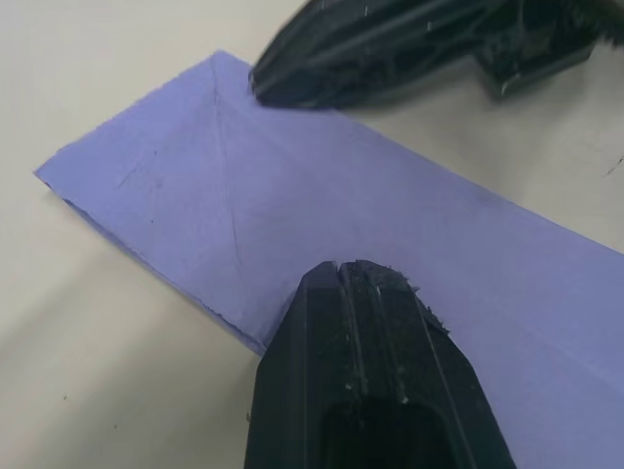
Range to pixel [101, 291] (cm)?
9.5 centimeters.
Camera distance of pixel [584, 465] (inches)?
3.1 inches.
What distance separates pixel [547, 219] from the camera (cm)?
11.2 centimeters.
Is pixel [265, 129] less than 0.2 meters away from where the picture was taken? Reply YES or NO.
YES.
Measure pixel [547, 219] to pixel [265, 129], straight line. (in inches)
3.2 inches.
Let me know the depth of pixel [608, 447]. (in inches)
3.2 inches.
